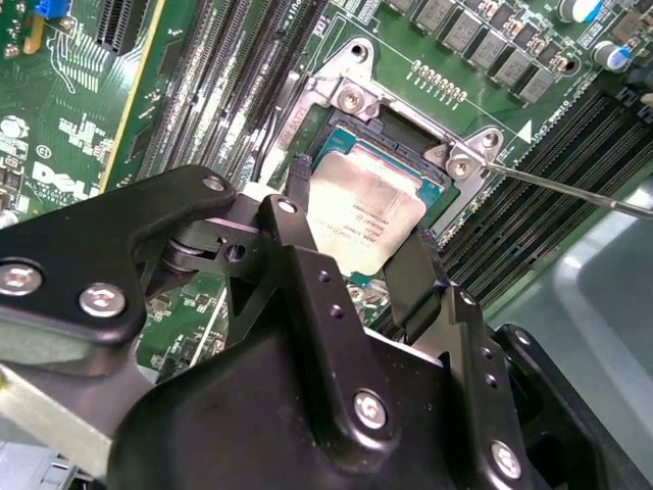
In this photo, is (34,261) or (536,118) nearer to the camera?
(34,261)

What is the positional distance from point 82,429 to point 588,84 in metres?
0.164

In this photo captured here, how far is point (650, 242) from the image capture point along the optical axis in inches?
5.78

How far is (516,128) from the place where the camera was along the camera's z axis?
0.465 feet

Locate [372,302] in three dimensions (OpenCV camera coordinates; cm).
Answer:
(2.2, 2.7, 18.6)

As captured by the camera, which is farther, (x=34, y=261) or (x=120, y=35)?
(x=120, y=35)

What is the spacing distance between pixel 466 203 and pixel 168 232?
11.4cm

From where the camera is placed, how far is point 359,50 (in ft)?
0.423

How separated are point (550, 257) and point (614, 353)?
46mm

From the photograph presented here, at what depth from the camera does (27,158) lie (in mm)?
150

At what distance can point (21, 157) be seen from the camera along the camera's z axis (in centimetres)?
15.0

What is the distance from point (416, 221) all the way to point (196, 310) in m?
0.113

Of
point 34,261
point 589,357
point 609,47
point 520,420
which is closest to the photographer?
point 34,261

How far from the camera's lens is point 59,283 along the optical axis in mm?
60

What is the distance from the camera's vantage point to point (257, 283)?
11.1cm

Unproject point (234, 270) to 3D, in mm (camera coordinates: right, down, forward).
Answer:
(-24, 7, 106)

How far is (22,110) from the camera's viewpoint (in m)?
0.140

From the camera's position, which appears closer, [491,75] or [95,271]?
[95,271]

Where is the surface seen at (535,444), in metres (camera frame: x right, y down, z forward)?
(0.049, 0.047, 0.092)

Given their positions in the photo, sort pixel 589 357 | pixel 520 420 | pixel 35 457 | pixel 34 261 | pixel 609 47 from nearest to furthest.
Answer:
pixel 34 261
pixel 520 420
pixel 609 47
pixel 589 357
pixel 35 457

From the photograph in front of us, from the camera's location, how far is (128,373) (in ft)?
0.209

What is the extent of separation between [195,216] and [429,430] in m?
0.066

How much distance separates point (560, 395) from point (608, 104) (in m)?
0.101
